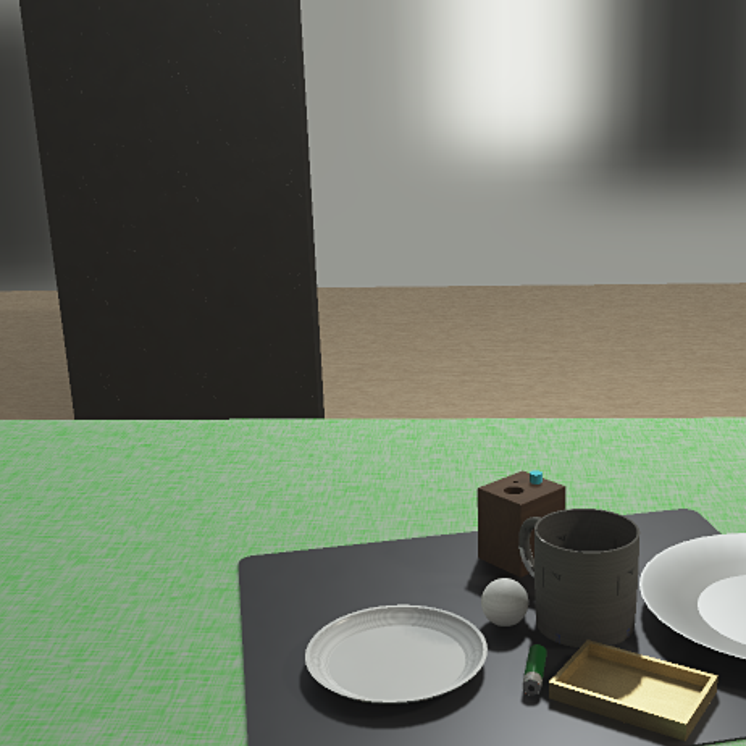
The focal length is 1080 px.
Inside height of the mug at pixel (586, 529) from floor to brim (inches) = 3 in
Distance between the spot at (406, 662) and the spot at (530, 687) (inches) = 4 in
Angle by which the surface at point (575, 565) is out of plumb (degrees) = 0 deg
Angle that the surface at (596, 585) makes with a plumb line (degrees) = 0 deg
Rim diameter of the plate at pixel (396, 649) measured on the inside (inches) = 5 in
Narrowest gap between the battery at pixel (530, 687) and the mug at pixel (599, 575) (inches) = 1 in
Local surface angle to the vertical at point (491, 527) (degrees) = 0 deg
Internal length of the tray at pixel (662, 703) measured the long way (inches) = 4 in
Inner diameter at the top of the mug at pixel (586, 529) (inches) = 3 in
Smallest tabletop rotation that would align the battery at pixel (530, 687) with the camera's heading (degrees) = 14 deg
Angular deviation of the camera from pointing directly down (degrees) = 73 deg
